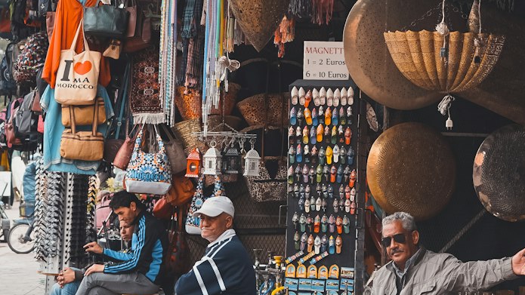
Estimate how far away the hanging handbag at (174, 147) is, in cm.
902.3
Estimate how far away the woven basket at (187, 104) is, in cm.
919.5
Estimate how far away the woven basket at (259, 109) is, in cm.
842.2
